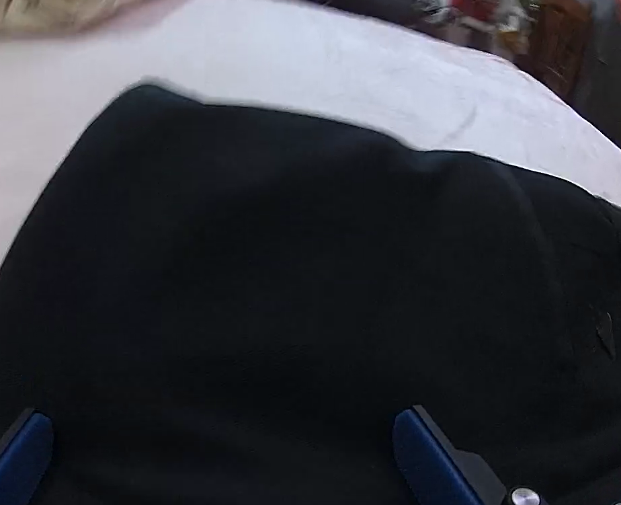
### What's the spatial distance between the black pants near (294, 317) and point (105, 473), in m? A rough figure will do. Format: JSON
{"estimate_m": 0.07}

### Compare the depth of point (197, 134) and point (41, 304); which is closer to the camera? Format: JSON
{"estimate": "point (41, 304)"}

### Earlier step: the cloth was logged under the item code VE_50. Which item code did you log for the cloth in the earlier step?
The cloth was logged under the item code VE_50.

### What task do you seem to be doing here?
I seem to be handling or folding a dark piece of clothing laid on a pale surface.

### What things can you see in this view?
Dark cloth, a whitish surface, blue gripper fingertips, blurry background clutter

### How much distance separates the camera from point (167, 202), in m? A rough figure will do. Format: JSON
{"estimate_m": 0.14}

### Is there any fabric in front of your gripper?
Yes, there is.

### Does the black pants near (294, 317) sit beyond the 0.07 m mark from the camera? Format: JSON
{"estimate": true}

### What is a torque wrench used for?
A torque wrench is used to tighten a bolt or nut to a set amount of torque.

